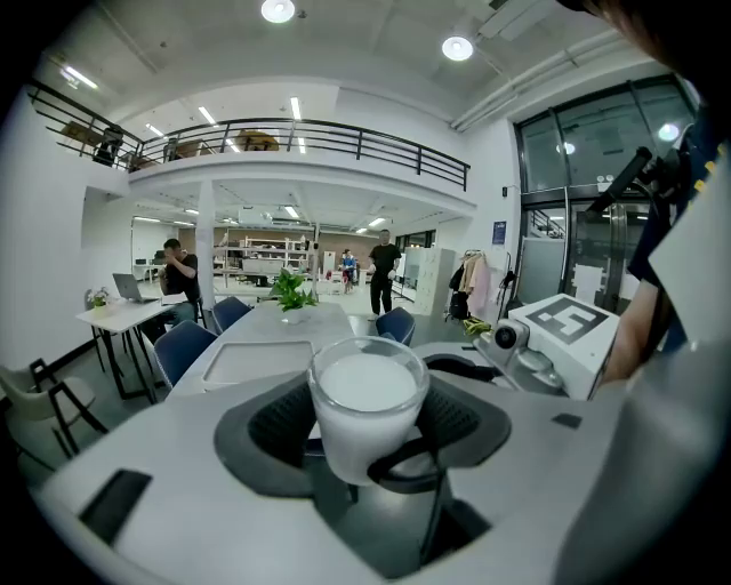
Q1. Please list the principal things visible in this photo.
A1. The photo shows a glass, a tray, tables, chairs, plants, a laptop, a clothes rack, a box with a printed marker, people and a railed upper level.

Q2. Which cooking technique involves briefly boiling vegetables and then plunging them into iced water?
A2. Blanching

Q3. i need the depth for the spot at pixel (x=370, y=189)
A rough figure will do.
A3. Roughly 2.9 meters.

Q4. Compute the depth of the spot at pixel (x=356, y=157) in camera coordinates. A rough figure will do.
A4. Estimated at 2.9 meters.

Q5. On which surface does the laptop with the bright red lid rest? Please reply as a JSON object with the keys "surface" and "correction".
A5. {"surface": "the white table on the left", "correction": "The laptop is grey, not bright red."}

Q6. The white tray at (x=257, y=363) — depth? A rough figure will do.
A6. Maybe 0.6 meters.

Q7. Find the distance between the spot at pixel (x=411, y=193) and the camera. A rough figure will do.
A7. 3.1 meters, roughly.

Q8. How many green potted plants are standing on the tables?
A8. There are two green potted plants on the tables.

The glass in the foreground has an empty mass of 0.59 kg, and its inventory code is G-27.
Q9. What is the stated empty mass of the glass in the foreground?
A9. The stated empty mass of the glass is 0.59 kg.

